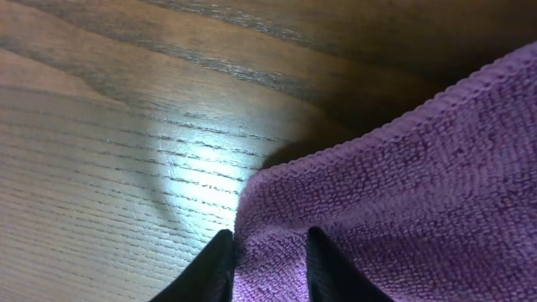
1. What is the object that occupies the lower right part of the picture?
It is a purple cloth with a hemmed edge.
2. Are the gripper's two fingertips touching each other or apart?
Apart.
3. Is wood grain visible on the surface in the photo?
Yes, it is.
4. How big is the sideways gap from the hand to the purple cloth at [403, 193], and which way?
41 millimetres right
